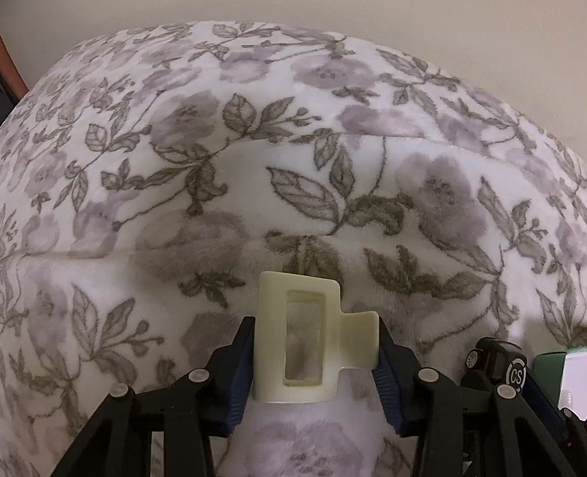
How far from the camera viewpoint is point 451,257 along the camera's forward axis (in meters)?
0.14

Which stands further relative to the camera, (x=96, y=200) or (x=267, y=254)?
(x=96, y=200)

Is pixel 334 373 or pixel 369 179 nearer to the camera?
pixel 334 373

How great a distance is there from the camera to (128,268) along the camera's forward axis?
0.14 metres

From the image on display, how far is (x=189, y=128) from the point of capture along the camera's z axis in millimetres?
188

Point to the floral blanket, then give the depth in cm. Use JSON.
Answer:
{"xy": [311, 170], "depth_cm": 16.8}

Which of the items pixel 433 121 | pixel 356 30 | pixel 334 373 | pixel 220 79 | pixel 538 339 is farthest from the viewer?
pixel 356 30

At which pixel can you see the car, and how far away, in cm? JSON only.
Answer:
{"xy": [497, 360], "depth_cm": 9.8}

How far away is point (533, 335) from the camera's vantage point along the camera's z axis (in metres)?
0.12

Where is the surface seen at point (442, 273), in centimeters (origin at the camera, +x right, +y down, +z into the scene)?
(8.6, 1.9, 14.1)

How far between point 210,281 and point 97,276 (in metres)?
0.08

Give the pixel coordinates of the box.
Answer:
[548, 362]

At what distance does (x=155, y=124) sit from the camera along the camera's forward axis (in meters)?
0.19

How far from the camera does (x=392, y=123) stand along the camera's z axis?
0.19 metres

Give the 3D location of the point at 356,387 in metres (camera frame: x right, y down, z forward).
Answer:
(0.031, 0.075, 0.122)

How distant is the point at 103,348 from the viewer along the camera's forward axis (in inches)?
5.03

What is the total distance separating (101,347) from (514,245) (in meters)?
0.28

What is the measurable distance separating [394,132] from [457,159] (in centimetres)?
5.2

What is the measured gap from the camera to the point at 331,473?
0.10 metres

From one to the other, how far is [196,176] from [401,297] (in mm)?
146
